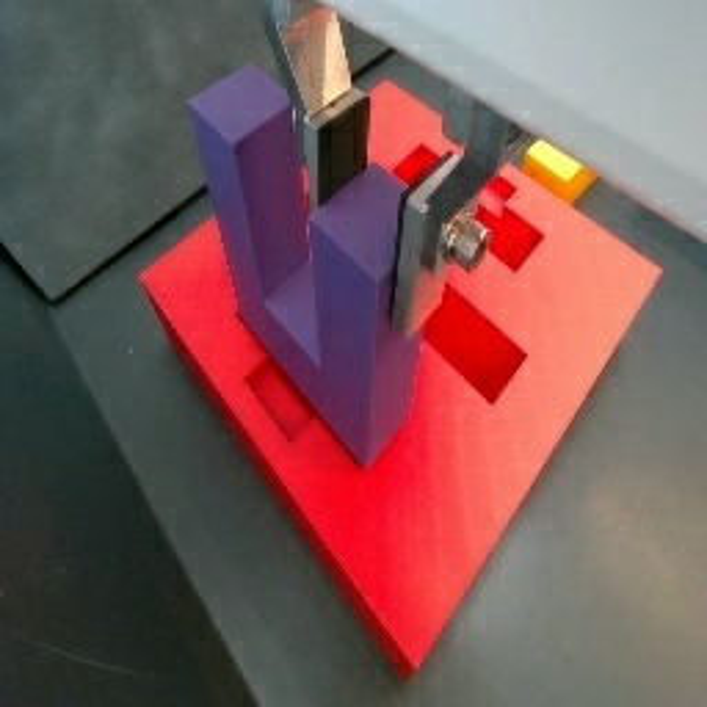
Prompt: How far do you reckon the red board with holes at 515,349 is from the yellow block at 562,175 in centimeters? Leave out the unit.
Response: 14.6

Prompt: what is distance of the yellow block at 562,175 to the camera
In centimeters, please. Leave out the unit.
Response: 32.4

